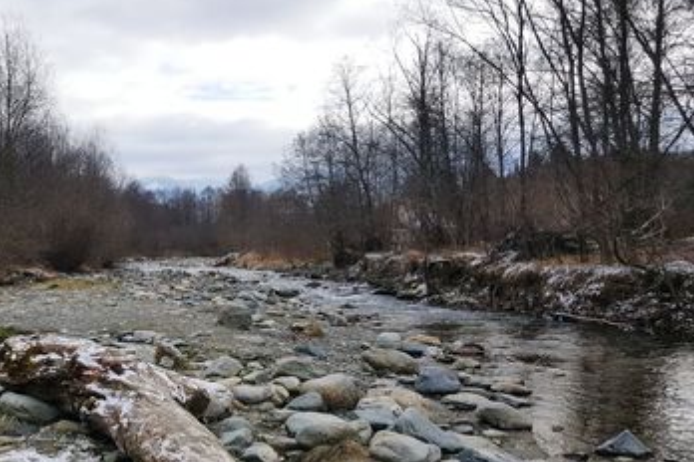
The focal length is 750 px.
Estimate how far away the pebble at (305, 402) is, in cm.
698.8
